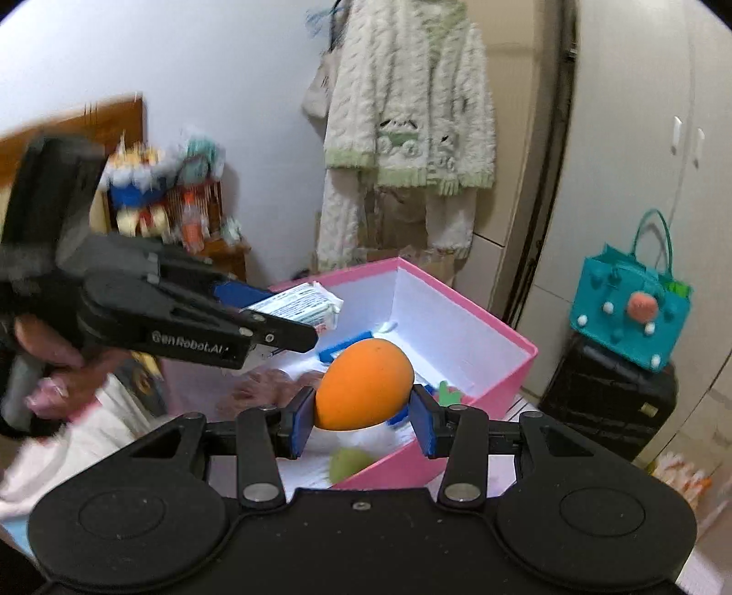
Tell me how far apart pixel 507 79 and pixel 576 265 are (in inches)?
25.52

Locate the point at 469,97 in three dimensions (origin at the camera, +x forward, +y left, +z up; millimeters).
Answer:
(841, -329, 668)

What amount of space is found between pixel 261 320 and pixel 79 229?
0.406 feet

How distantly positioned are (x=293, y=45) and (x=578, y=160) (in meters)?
1.131

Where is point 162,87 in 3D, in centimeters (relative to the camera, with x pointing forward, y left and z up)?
(86.9, 71.4, 83.6)

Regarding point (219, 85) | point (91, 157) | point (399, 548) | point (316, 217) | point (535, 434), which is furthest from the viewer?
point (316, 217)

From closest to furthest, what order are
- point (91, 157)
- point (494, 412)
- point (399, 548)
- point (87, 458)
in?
1. point (399, 548)
2. point (91, 157)
3. point (494, 412)
4. point (87, 458)

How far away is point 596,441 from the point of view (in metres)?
0.706

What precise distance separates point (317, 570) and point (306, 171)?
1.553m

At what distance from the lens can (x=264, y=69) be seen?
104.3 cm

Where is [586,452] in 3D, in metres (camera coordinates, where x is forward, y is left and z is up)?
(0.065, -0.054, -0.032)

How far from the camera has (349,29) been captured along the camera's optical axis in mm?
660

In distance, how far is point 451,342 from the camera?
367 mm

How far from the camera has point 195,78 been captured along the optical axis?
92.1cm

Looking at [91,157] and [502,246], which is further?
[502,246]

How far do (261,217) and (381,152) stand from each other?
2.475 feet

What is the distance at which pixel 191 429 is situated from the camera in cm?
8.3

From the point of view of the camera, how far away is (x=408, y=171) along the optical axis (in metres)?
0.865

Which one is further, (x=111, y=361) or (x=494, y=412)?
(x=494, y=412)

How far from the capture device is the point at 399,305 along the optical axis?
43.2cm

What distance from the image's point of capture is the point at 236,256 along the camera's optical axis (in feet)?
3.400

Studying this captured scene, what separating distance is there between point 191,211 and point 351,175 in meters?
0.521

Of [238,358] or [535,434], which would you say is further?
[238,358]
